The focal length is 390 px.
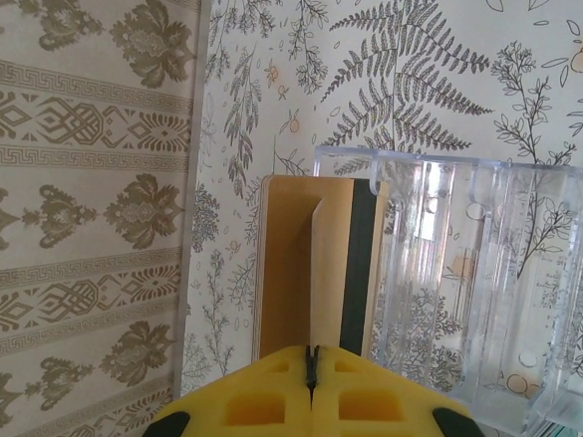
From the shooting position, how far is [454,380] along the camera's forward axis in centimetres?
20.4

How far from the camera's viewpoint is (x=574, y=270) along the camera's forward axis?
0.17 metres

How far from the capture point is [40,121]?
276 millimetres

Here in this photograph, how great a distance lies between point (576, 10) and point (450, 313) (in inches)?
5.89

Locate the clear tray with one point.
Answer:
(459, 265)

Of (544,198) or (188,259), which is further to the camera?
(188,259)

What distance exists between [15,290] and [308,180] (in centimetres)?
27.0

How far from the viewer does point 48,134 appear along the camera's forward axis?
0.28 meters

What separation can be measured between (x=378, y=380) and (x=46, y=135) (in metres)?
0.30

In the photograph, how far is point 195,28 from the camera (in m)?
0.35

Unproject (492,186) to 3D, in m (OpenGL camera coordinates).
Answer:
(0.099, 0.016, -0.187)

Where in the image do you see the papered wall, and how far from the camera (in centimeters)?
(81, 185), 30.6 centimeters

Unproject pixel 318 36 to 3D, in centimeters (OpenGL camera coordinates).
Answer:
(1.7, 11.6, -24.7)

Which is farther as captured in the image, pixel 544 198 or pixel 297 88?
pixel 297 88

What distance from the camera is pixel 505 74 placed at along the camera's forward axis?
0.18m

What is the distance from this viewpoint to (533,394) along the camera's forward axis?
0.589 feet

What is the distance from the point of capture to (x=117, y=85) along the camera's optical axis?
1.013ft

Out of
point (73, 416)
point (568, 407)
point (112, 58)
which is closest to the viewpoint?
point (568, 407)

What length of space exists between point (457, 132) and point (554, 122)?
0.04 metres

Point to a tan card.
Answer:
[310,265]
